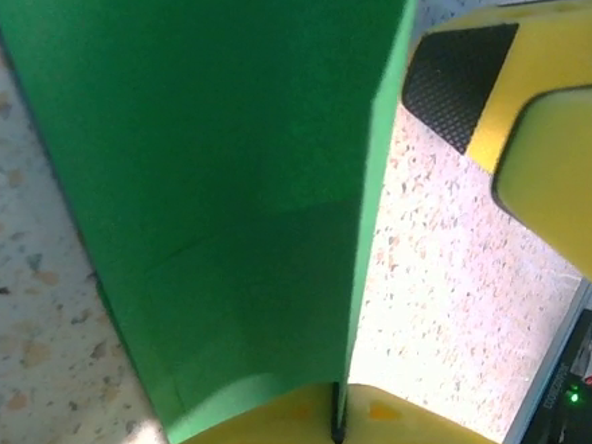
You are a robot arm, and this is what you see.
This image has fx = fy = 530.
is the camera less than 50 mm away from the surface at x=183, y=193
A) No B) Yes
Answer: A
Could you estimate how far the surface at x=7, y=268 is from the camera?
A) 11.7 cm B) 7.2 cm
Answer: B
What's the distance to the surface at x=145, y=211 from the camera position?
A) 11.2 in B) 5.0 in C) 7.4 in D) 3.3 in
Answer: D
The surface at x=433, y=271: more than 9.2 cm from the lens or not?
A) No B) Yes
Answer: B
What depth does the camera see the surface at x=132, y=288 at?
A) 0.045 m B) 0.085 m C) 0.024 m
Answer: B
